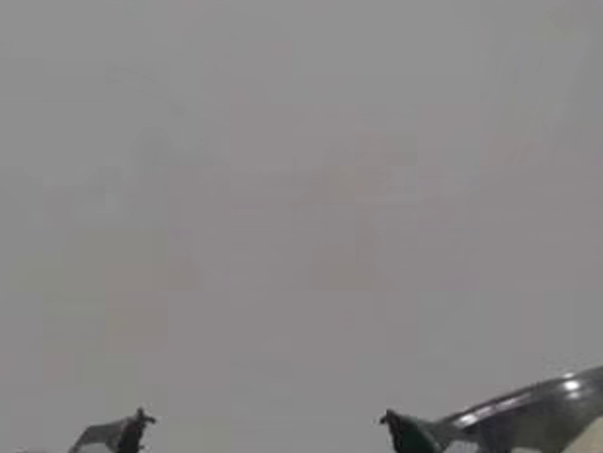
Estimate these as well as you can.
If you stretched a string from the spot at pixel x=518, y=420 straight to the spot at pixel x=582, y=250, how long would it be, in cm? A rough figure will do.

About 28 cm, straight-line.

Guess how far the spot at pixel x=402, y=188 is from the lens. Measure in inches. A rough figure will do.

Depth: 27 in.

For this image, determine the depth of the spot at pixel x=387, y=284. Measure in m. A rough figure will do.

Approximately 0.66 m.

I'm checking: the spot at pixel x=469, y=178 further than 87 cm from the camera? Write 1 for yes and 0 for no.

0

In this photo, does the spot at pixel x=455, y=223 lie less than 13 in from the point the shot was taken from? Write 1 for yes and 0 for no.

0

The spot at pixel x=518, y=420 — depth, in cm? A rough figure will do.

About 48 cm.

